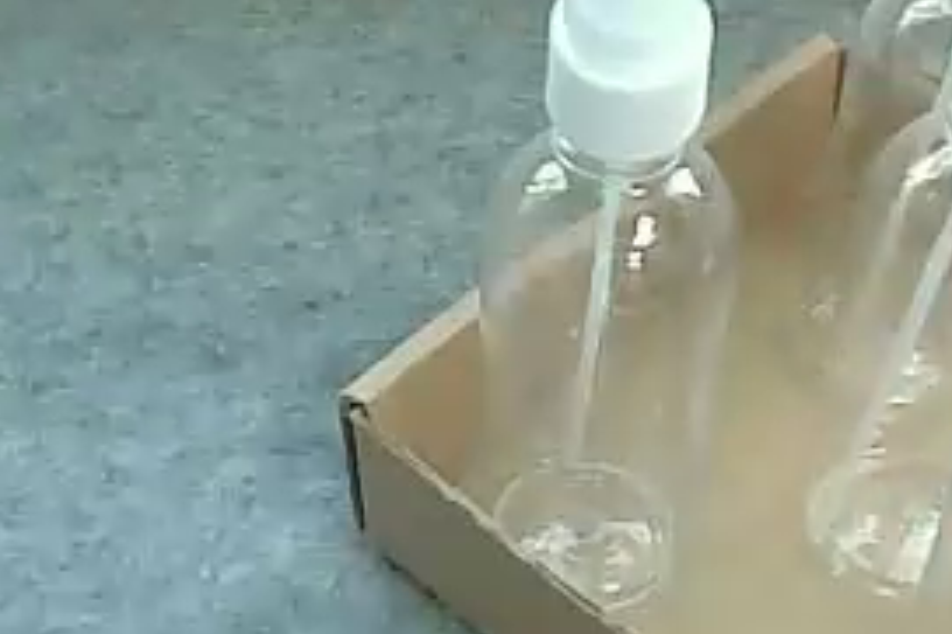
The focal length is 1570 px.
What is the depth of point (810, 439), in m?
0.33
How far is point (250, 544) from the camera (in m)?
0.32
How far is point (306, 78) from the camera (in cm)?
41.0
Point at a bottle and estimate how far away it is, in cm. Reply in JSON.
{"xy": [610, 264], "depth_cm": 24.5}
